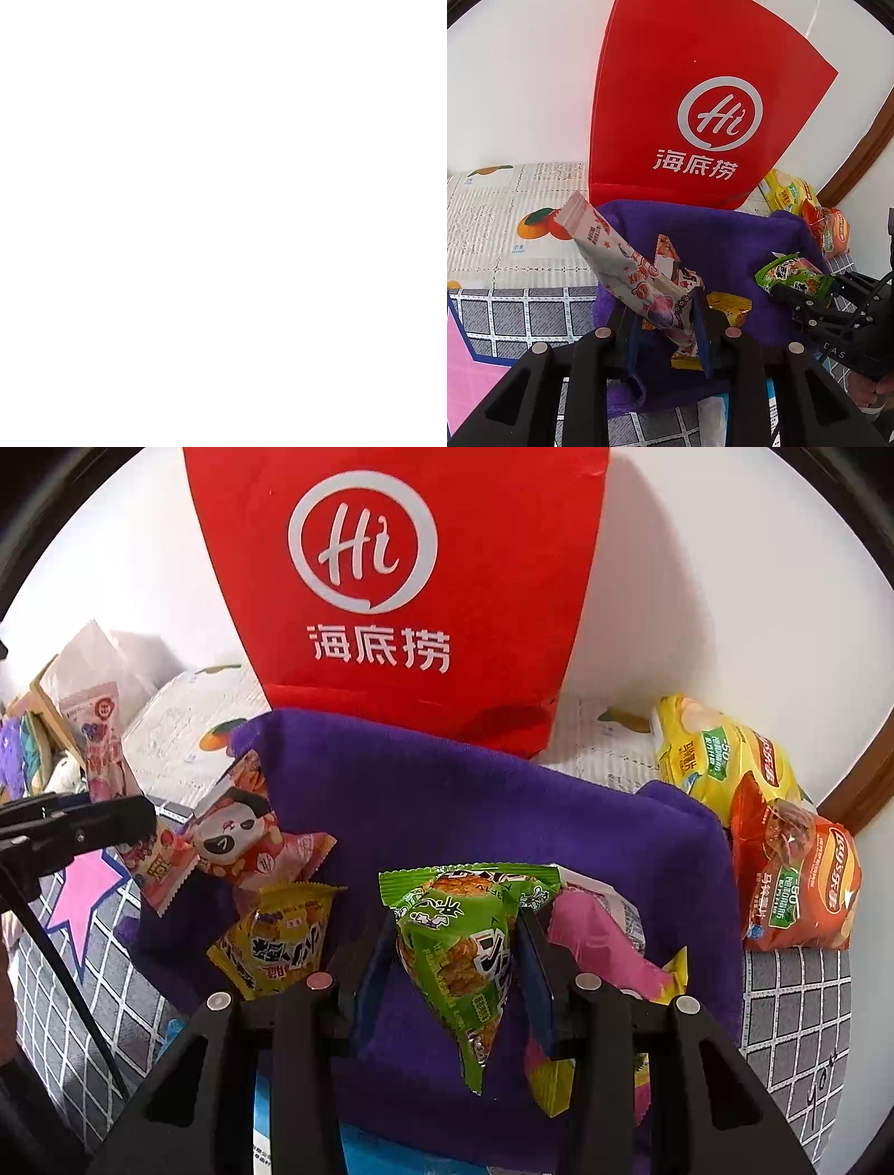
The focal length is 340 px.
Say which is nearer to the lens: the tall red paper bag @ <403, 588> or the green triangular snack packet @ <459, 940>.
green triangular snack packet
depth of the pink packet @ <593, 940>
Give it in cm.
11.6
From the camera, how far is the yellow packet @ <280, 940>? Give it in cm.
12.7
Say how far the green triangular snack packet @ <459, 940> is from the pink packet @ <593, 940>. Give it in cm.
6.2
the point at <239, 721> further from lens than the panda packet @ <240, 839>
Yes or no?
Yes.
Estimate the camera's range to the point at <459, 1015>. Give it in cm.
8.6
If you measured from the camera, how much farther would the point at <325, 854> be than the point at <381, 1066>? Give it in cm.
4.9
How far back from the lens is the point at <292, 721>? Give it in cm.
22.0
